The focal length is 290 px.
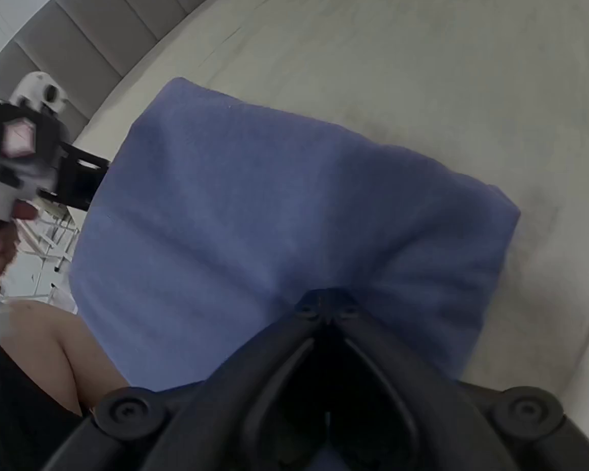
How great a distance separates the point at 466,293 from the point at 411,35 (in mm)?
194

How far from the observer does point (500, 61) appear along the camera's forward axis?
0.125m

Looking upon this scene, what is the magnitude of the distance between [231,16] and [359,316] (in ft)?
1.827

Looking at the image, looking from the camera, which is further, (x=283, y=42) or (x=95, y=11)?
(x=95, y=11)

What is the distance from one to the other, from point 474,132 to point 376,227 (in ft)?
0.253

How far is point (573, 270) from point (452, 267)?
0.174 ft

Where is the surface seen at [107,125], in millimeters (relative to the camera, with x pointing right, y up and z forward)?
(-391, 201, 488)

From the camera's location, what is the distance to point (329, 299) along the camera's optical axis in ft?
0.338

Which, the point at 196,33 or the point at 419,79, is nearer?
the point at 419,79

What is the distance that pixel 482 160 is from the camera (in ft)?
0.376

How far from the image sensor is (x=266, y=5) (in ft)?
1.180

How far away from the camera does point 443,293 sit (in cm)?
9.9

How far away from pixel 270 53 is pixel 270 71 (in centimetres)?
4.0

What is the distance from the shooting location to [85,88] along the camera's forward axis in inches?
24.07

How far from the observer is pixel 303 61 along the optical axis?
0.222 m

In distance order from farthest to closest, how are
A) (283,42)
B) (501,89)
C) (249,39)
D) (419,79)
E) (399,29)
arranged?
(249,39), (283,42), (399,29), (419,79), (501,89)

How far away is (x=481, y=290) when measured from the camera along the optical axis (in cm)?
9.4

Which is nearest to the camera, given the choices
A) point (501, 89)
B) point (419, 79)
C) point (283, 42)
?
point (501, 89)

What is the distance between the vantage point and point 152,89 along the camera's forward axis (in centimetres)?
42.6

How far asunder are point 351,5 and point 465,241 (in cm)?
28.1

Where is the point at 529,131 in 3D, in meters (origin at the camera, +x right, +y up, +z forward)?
(0.117, 0.046, 0.105)

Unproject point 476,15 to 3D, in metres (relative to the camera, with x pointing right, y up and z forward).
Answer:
(0.142, 0.167, 0.148)

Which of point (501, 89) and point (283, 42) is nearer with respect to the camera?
point (501, 89)
